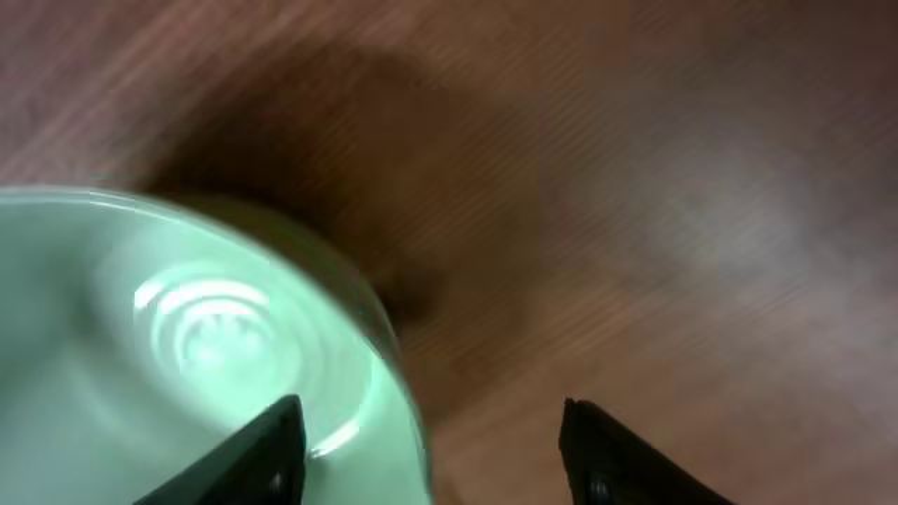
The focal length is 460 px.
Tell me whether the jaws would still fall short of the green bowl at column 167, row 337 once pushed 0.082 metres along their axis.
Options: No | Yes
=> No
how far left-right is the green bowl at column 167, row 337 relative to the hand
Options: right: 0.081 metres | left: 0.081 metres
=> left: 0.081 metres
